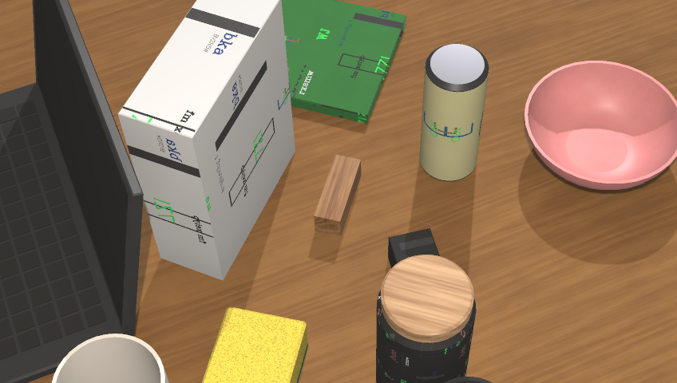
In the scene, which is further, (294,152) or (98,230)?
(294,152)

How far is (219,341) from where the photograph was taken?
864 millimetres

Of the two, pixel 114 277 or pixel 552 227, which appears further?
pixel 552 227

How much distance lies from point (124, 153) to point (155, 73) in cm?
7.3

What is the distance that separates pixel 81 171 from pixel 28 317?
13.1cm

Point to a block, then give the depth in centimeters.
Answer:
(338,195), 96.1 centimeters

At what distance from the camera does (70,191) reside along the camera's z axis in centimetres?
98.7

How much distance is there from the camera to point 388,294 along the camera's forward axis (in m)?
0.77

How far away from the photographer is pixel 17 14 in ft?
3.72

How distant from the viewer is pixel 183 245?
3.013 ft

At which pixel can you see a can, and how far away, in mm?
(453,111), 911 mm

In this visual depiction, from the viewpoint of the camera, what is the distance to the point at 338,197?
0.96 metres

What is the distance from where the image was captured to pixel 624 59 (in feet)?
3.54

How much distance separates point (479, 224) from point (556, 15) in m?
0.27

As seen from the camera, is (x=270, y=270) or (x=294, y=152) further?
(x=294, y=152)

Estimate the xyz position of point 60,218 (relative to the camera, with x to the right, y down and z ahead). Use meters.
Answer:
(-0.248, 0.024, 0.968)

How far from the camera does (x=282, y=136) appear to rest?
0.97 meters

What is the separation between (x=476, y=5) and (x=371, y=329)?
1.289 ft

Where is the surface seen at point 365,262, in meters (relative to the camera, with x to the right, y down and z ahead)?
(0.023, 0.062, 0.949)
